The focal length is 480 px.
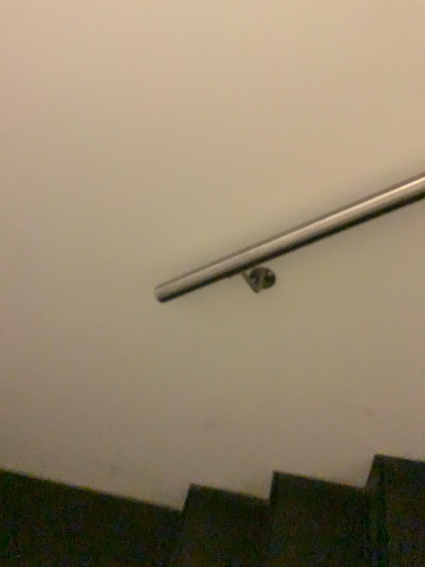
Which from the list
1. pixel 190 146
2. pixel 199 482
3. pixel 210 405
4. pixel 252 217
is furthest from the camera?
pixel 199 482

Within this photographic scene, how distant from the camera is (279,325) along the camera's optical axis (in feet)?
3.73

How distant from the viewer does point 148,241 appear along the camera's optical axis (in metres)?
1.08

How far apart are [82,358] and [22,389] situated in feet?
0.97

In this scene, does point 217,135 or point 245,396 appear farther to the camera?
point 245,396

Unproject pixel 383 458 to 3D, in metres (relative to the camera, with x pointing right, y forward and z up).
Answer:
(0.47, 1.31, -0.50)

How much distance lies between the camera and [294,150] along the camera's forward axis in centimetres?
89

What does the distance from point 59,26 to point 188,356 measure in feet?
2.61

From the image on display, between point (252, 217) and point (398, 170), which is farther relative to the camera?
point (252, 217)

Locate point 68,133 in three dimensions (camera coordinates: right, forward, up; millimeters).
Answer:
(-290, 969, 293)

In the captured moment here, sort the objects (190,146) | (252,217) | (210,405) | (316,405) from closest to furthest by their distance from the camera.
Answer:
(190,146) → (252,217) → (316,405) → (210,405)

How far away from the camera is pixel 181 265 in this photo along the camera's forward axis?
1100 millimetres

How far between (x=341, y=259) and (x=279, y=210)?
17 centimetres

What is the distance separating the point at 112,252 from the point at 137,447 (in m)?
0.74

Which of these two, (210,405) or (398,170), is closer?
(398,170)

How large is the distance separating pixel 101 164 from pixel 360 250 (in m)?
0.56

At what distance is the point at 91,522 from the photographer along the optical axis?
168 cm

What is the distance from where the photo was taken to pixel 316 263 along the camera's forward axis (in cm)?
102

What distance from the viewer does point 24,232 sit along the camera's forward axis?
1.15 m

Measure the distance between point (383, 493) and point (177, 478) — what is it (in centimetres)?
67

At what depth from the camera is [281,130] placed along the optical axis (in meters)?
0.87

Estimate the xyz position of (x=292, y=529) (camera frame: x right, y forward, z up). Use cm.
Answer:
(22, 132, -69)

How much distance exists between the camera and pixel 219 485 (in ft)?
5.13
